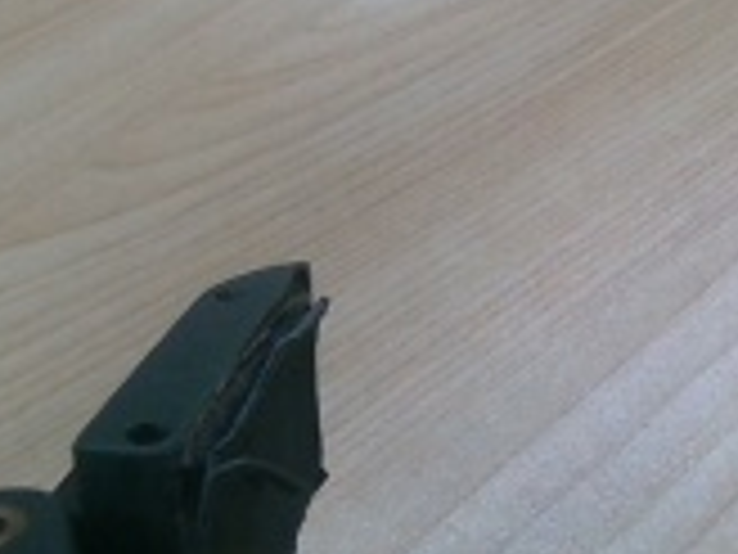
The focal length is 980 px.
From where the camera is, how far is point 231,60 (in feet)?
0.715

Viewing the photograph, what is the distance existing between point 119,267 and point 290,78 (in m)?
0.054

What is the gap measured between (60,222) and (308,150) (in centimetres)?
5.1

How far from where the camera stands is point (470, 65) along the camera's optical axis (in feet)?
0.684

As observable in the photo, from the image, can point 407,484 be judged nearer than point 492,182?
Yes

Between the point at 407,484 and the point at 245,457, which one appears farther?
the point at 407,484

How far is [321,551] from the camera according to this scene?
0.163 m

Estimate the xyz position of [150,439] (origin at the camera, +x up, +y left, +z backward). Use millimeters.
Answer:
(-12, 16, -74)

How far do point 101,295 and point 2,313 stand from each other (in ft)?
0.061

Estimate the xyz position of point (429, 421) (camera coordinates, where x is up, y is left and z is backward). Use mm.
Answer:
(-25, -11, -171)

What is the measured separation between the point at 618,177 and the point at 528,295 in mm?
32

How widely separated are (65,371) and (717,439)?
0.117m

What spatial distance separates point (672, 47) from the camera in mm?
203

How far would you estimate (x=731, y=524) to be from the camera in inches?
6.06

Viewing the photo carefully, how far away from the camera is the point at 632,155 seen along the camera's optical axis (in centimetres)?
19.2

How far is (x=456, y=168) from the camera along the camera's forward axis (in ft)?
0.644

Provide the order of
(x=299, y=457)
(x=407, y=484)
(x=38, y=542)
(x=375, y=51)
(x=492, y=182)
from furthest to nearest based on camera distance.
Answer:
(x=375, y=51), (x=492, y=182), (x=407, y=484), (x=299, y=457), (x=38, y=542)

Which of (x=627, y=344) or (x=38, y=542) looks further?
(x=627, y=344)

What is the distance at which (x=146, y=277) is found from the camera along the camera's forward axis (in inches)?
7.65

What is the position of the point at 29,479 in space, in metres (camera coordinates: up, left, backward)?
(-0.035, 0.058, -0.178)

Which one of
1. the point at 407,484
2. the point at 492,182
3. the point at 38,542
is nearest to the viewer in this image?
the point at 38,542

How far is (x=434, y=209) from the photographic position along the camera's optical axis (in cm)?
19.2

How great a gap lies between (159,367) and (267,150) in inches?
4.98
